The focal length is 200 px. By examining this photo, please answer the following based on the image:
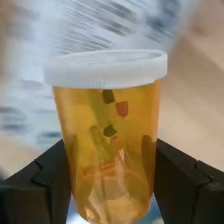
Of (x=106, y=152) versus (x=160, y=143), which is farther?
(x=160, y=143)

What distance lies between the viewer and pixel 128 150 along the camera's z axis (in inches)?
2.79

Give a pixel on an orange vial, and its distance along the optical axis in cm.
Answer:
(105, 125), 6.6 cm

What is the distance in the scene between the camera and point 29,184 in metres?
0.057

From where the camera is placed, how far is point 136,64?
62mm

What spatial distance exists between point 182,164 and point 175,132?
126mm

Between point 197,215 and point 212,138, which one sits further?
point 212,138

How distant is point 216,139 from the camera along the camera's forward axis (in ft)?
0.616

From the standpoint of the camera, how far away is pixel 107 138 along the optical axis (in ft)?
0.222

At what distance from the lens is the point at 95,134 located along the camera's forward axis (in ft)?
0.221

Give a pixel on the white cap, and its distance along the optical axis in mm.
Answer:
(105, 68), 60 mm

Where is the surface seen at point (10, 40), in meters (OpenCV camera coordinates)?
(-0.110, -0.078, 0.212)

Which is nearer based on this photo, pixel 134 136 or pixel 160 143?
pixel 134 136

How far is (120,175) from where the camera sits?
0.236 feet

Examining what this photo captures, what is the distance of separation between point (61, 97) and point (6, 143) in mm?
238

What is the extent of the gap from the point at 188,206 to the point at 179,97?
12.9cm

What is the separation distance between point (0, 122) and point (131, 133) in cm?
24.1

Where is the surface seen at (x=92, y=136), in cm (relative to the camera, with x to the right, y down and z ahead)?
(-0.7, 0.8, 6.8)

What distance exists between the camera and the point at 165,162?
82 mm
